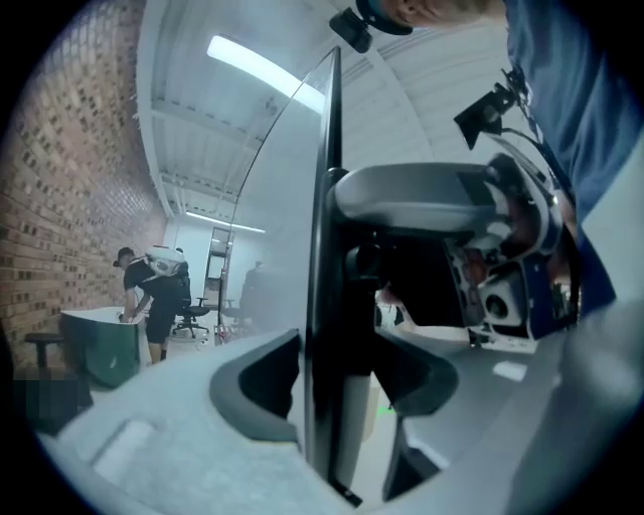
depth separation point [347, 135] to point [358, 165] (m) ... 0.44
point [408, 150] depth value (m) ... 1.43
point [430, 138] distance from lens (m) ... 1.20
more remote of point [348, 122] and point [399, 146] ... point [399, 146]
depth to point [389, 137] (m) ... 1.31
